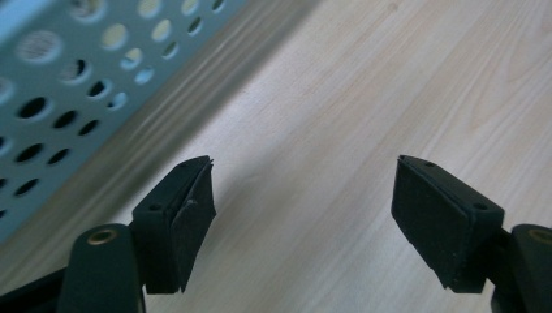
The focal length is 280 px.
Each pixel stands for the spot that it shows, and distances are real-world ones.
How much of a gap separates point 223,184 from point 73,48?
8.1 cm

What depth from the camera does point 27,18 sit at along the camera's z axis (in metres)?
0.060

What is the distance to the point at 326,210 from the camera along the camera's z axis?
14.4 cm

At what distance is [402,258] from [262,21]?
14.5 centimetres

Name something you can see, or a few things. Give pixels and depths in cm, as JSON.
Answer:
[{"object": "desk", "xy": [365, 98], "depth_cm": 15.3}]

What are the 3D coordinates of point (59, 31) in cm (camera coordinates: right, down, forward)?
(-5.3, -3.0, 6.8)

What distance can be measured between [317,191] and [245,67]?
0.240 feet

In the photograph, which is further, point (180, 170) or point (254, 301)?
point (254, 301)

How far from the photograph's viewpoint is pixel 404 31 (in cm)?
16.1

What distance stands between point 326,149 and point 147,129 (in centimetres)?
8.9

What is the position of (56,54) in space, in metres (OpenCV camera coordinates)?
(-0.056, -0.026, 0.072)

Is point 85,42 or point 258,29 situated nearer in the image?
point 85,42

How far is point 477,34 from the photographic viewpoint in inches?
6.63

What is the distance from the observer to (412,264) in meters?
0.147

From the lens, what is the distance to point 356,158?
149 mm

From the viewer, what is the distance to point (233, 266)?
0.134 meters

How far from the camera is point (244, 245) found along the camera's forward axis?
0.446 ft
